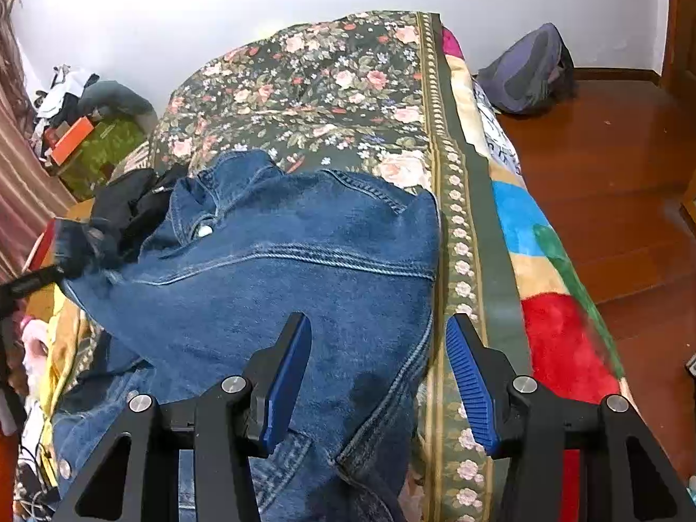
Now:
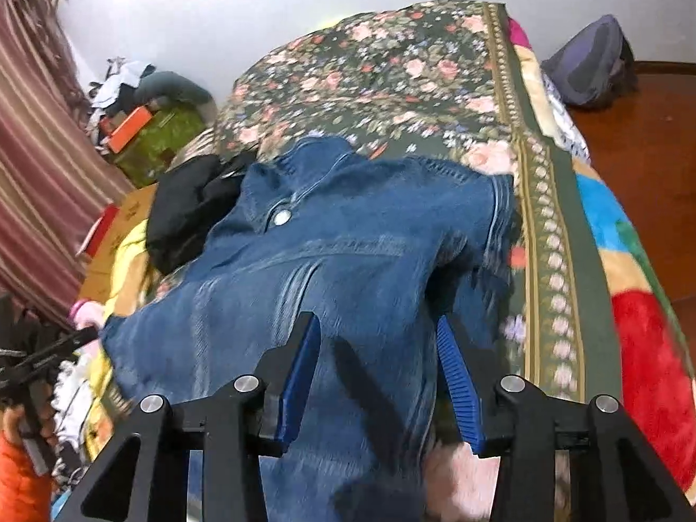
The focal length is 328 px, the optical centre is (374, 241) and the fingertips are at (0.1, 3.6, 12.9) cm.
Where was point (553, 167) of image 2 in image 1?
[467, 175]
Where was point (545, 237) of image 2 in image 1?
[453, 244]
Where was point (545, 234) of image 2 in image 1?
[454, 241]
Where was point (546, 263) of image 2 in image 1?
[453, 269]
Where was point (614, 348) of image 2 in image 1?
[523, 350]
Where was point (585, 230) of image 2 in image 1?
[498, 236]
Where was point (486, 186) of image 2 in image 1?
[395, 197]
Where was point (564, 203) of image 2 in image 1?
[477, 210]
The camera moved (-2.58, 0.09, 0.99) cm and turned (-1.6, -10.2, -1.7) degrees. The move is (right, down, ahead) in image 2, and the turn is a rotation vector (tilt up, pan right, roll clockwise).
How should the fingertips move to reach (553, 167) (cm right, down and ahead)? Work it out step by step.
Same point in image 1: (467, 175)
Lens distortion: too large to triangulate
Estimated depth: about 28.4 cm
Right of the camera: about 17.7 cm
Down from the camera: about -7.3 cm
Offset = (right, down, depth) - fingertips = (17.7, -7.3, 28.4) - (0.1, 3.6, 12.9) = (17.6, -10.9, 15.5) cm
Between the fingers? no
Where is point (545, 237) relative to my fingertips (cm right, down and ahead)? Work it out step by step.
Same point in image 1: (453, 244)
Lens distortion: too large to triangulate
Estimated depth: about 23.1 cm
Right of the camera: about 13.4 cm
Down from the camera: about -0.4 cm
Offset = (right, down, depth) - fingertips = (13.4, -0.4, 23.1) - (0.1, 3.6, 12.9) = (13.3, -4.0, 10.2) cm
Between the fingers? no
